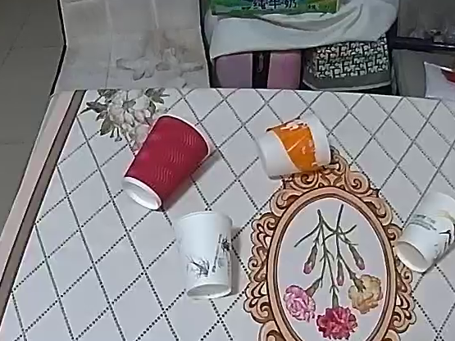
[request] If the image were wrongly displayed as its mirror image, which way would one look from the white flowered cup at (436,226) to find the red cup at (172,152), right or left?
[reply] right
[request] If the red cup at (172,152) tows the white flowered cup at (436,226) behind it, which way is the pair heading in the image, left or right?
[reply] left
